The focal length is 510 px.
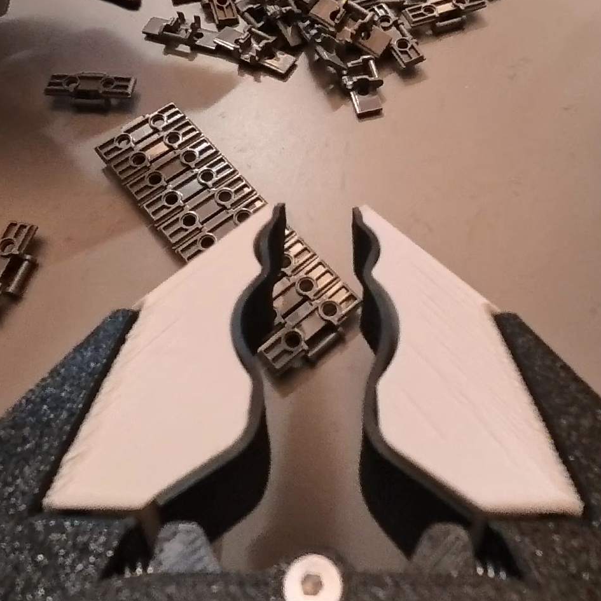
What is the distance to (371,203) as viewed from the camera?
196mm

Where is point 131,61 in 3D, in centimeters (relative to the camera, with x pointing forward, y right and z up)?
(23.2, -7.7, 11.2)

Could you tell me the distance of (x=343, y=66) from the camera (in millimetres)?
210

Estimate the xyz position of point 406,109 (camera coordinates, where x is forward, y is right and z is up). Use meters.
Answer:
(0.211, 0.046, 0.083)

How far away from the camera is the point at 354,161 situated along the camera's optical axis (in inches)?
8.00

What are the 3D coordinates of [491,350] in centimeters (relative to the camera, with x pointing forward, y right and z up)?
(8.6, 3.3, -0.8)

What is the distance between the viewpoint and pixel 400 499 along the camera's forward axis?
7.5cm

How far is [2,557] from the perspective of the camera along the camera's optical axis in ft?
0.20

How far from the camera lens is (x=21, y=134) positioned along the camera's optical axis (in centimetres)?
21.9

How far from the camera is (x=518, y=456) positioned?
0.07m

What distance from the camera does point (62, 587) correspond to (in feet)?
0.20

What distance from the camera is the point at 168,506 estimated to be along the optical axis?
0.219ft
